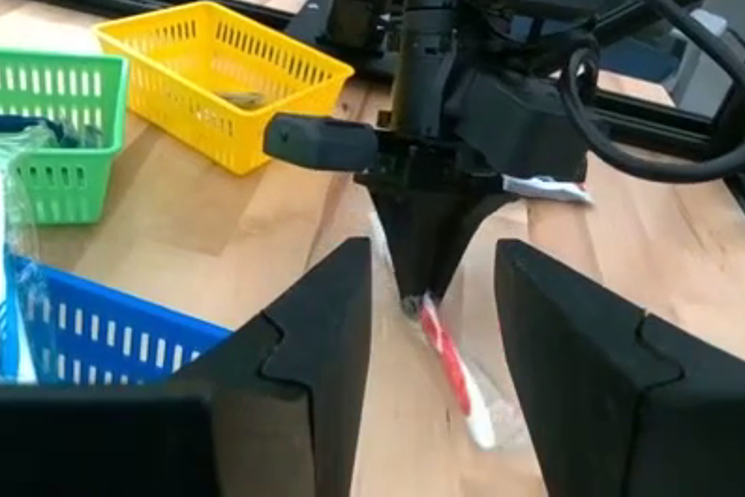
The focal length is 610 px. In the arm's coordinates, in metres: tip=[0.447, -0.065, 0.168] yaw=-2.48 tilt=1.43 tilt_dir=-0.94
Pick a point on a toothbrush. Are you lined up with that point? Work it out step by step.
Toothbrush: pixel (456, 370)
Going straight down, the gripper lands: below the image
Offset right in the image ≈ 0.063 m
Offset up in the image ≈ 0.127 m
Image right, in the arm's axes = (cos(yaw), sin(yaw)) = (cos(-2.48), sin(-2.48)) = (-0.789, -0.614)
Image up, in the arm's axes = (-sin(yaw), cos(yaw)) = (0.614, -0.789)
Move = offset right * image right + offset up * image up = 0.063 * (-0.789, -0.614) + 0.127 * (0.614, -0.789) = (0.028, -0.139) m
New position = tip + move = (0.447, -0.065) + (0.028, -0.139) = (0.475, -0.204) m
Length of the move = sqrt(0.028^2 + (-0.139)^2) = 0.142 m
Lined up (within 0.02 m)? 0.142 >= 0.02, so no
